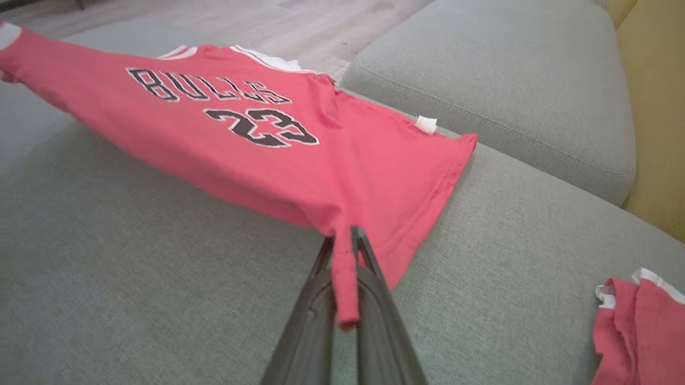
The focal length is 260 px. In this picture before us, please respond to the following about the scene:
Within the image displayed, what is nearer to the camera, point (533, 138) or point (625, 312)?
point (625, 312)

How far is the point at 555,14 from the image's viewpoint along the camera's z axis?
711mm

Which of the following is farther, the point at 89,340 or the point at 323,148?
the point at 323,148

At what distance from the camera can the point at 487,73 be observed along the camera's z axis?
0.467 metres

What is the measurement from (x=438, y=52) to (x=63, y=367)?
647 millimetres

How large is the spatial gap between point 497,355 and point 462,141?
21.6cm

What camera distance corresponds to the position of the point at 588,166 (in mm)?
399

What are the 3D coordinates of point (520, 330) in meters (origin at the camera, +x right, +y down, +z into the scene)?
(0.135, 0.088, 0.195)

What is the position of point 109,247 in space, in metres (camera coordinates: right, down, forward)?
(-0.188, 0.027, 0.207)

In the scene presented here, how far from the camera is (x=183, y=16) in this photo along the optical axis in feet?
4.333

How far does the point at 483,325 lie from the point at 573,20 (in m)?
0.997

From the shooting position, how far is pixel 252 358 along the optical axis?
0.566 feet

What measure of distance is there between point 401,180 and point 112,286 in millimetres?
251

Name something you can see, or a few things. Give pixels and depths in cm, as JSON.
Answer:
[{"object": "garment", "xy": [267, 139], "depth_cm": 23.3}]

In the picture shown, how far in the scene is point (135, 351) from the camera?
17.1 centimetres

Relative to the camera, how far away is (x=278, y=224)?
22.4 cm

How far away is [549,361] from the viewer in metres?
0.185

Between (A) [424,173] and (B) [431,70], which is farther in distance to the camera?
(B) [431,70]
